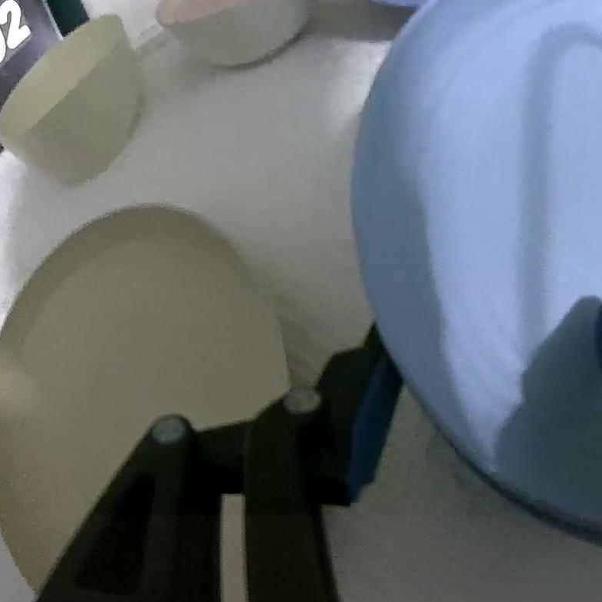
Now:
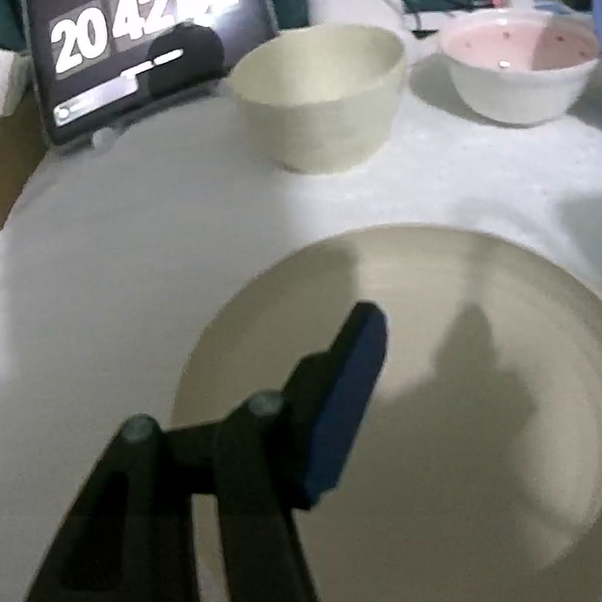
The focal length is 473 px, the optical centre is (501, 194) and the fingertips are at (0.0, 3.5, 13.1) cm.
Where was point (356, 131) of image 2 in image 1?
[89, 132]
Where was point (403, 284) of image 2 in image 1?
[113, 275]
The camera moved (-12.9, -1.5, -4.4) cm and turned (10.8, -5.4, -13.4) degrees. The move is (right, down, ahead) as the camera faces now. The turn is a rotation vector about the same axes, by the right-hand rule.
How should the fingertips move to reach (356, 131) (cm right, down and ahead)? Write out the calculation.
In image 1: (89, 132)
Lens distortion: too large to triangulate
Depth ≈ 27.2 cm
Right of the camera ≈ -8.6 cm
Down from the camera ≈ -3.8 cm
From the fingertips = (right, down, depth) - fingertips = (-8.6, -3.8, 27.2) - (0.0, 3.5, 13.1) = (-8.6, -7.3, 14.1) cm
Between the fingers? no
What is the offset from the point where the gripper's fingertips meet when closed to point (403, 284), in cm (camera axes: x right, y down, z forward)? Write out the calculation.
In image 1: (113, 275)
Lens distortion: too large to triangulate
Depth ≈ 23.3 cm
Right of the camera = (x - centre x) * depth / focal length = (403 - 501) * 23.3 / 473 = -4.8 cm
Down from the camera = (y - centre y) * depth / focal length = (284 - 194) * 23.3 / 473 = 4.4 cm
From the fingertips = (right, down, depth) - fingertips = (-4.8, 4.4, 23.3) - (0.0, 3.5, 13.1) = (-4.8, 0.9, 10.2) cm
Between the fingers? no
